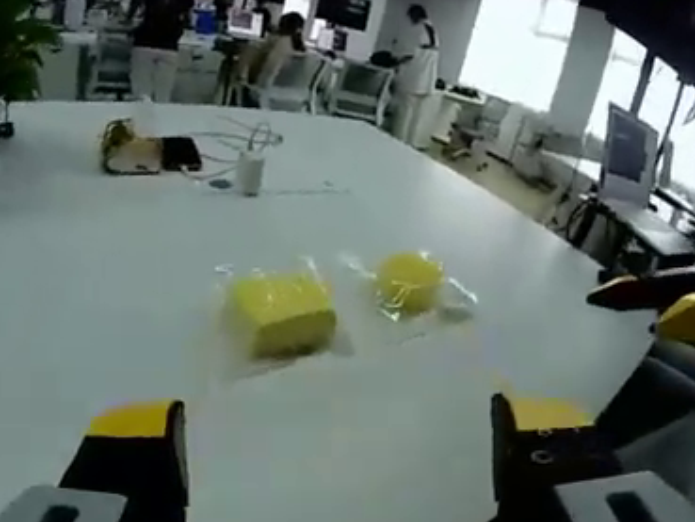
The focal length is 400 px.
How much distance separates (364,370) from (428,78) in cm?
369.0

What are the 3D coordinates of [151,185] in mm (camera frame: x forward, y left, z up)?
(574, 313, 114)

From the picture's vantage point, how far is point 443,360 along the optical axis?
410mm

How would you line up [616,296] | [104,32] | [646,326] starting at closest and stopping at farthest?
[616,296], [646,326], [104,32]

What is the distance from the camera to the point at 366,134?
48.94 inches

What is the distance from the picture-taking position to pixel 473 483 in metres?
0.282

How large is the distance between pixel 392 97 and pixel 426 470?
384.8cm

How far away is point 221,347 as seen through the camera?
0.350 m

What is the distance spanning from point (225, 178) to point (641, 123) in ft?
3.552

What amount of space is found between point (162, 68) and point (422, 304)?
2.864 meters

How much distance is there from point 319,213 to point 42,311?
1.448ft

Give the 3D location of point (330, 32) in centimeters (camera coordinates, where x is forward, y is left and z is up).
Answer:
(358.8, 16.7, 231.2)

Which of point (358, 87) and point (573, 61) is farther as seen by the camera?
point (573, 61)

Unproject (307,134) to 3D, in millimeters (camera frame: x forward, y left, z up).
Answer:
(1062, 110, 349)

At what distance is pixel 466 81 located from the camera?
5.416 m

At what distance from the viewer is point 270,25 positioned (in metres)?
3.256

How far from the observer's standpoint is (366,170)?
0.900 metres

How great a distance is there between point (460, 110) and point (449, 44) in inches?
66.12

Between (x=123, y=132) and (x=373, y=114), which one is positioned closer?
(x=123, y=132)

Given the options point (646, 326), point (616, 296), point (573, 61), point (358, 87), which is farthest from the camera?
point (573, 61)

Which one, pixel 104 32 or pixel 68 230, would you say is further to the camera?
pixel 104 32

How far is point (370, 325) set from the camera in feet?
1.426

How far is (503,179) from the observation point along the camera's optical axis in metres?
4.446
